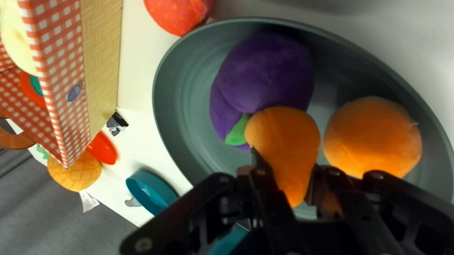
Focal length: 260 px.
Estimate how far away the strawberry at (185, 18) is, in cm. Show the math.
True size: about 3.7 cm
Endpoints: (152, 18), (207, 18)
Apparent size = 207 - 152 = 55 px
Depth = focal length * true size / apparent size = 260 * 3.7 / 55 = 17.5 cm
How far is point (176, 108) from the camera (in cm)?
26.7
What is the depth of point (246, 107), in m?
0.156
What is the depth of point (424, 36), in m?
0.146
